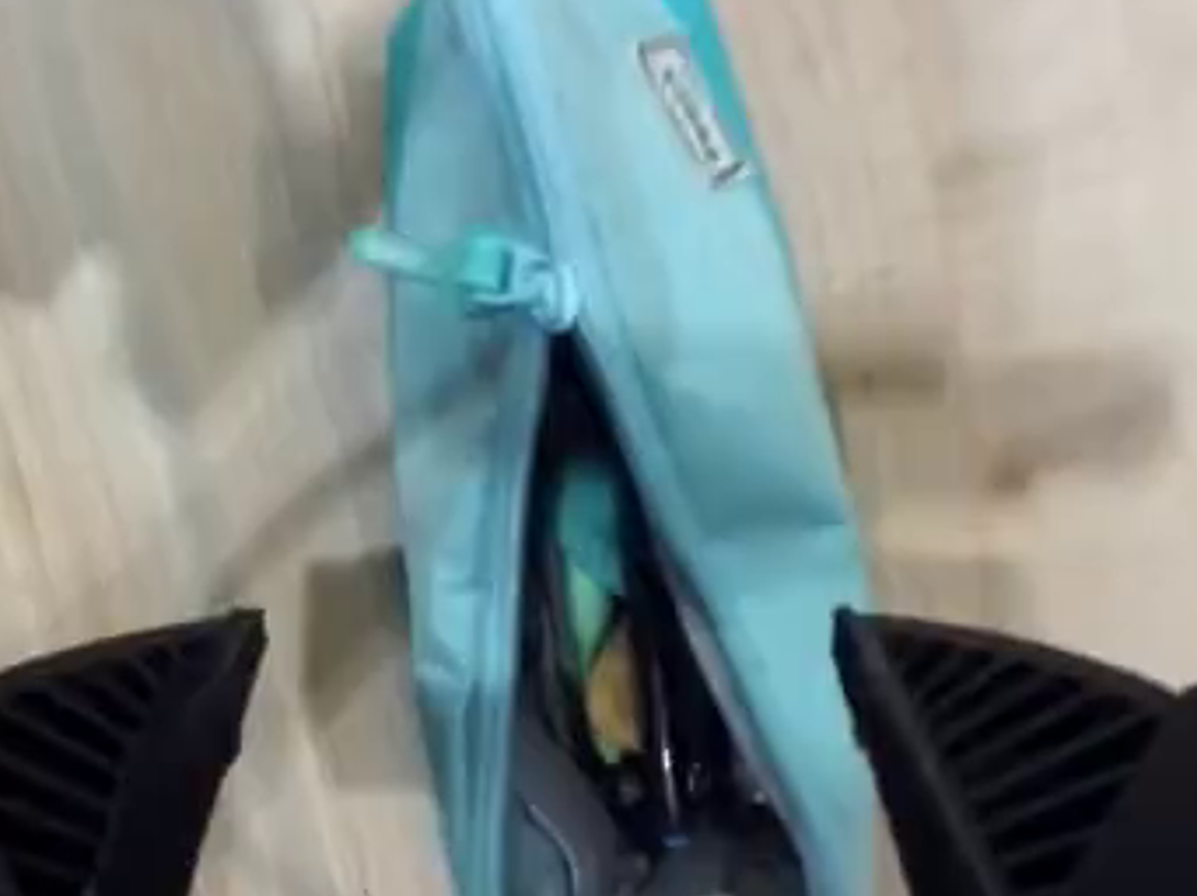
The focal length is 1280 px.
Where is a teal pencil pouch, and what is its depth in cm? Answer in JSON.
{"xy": [705, 484], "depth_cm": 24.7}
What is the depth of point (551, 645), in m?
0.29
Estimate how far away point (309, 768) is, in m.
0.35
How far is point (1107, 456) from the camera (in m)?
0.32
